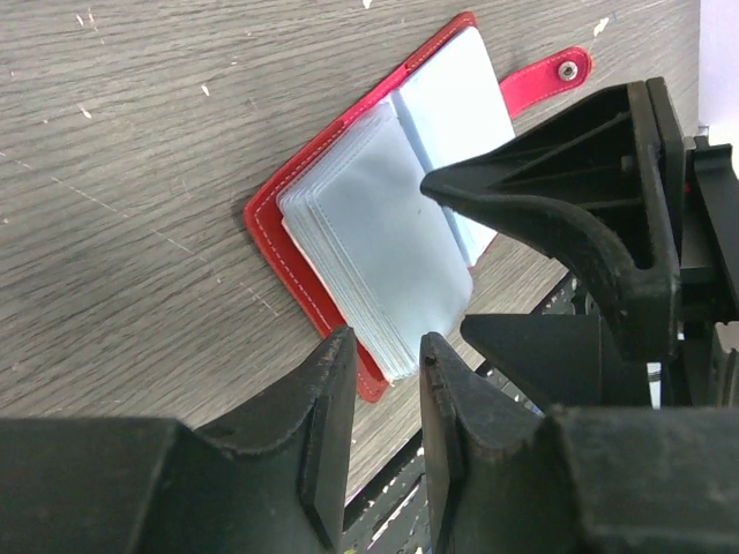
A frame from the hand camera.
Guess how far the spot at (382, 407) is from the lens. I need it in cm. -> approx. 22.5 cm
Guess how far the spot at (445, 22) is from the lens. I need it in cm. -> approx. 22.5 cm
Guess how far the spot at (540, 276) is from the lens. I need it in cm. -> approx. 32.1 cm
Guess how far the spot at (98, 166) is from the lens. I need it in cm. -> approx. 13.4 cm
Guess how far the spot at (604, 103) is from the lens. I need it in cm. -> approx. 15.9 cm
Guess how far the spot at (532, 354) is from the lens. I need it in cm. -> approx. 20.4 cm
